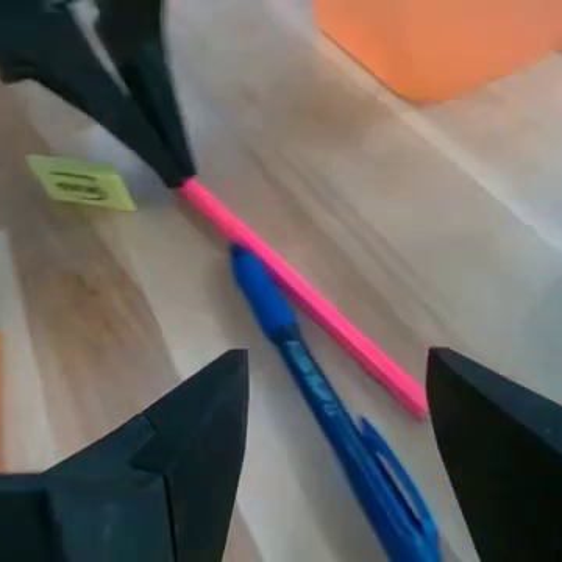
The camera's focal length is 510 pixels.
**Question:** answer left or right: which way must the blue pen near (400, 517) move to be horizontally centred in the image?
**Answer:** left

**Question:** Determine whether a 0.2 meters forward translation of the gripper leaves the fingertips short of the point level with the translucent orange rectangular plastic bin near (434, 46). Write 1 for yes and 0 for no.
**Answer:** 0

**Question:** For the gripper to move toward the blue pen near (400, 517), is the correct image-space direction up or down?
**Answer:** down

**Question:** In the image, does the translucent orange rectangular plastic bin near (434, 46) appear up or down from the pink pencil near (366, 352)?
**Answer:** up

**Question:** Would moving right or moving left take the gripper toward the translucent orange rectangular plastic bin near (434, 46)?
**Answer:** right

